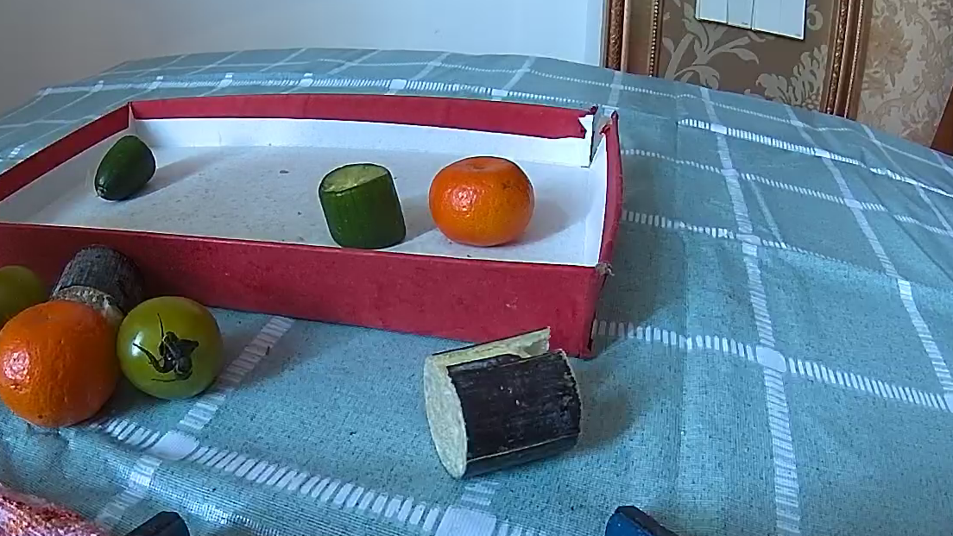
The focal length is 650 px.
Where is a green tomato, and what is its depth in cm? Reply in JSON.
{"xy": [167, 340], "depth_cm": 18.2}
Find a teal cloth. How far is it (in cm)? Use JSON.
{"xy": [838, 363], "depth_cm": 20.4}
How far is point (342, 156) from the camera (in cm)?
35.7
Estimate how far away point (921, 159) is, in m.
0.438
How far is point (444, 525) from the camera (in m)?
0.158
